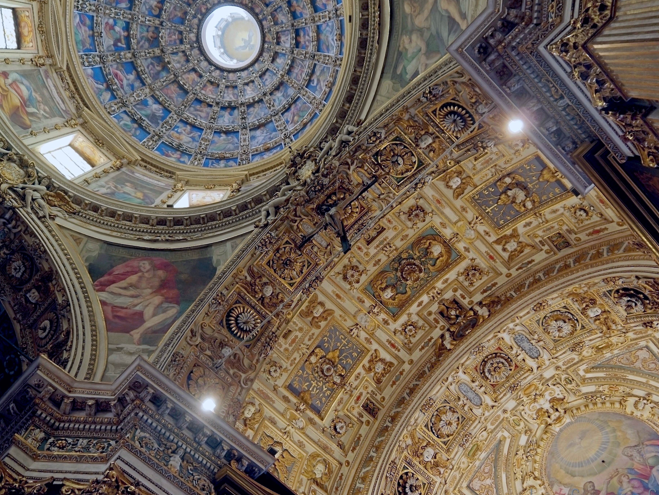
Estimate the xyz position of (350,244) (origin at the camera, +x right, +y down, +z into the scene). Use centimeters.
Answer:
(43, -6, 1146)

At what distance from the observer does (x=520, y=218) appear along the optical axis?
12.4 meters

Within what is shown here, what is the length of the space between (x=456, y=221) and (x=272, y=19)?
410 inches

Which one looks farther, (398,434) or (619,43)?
(398,434)

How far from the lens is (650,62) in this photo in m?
5.25

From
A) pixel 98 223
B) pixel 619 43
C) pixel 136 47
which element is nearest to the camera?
pixel 619 43

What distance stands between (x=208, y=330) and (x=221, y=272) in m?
1.27

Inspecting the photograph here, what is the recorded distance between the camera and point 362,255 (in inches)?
489

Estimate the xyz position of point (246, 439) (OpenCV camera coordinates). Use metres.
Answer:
(-1.32, 3.03, 8.69)

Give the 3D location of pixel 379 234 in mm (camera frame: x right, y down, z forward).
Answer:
(1112, -283, 12287)

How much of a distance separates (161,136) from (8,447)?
11.9 m

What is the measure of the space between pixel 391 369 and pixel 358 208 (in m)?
4.47

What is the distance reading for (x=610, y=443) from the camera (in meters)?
14.7

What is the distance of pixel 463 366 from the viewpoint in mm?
13168

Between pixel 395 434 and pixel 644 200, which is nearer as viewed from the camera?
pixel 644 200

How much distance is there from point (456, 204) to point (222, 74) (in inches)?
434

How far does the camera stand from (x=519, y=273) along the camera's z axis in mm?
13029

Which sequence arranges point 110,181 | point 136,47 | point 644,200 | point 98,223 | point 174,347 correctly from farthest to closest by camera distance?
1. point 136,47
2. point 110,181
3. point 98,223
4. point 174,347
5. point 644,200

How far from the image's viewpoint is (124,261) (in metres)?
11.9

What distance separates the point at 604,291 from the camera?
1213cm

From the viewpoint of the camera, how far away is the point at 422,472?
1323 centimetres

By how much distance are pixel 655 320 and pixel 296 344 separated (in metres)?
7.86

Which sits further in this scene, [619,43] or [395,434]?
[395,434]
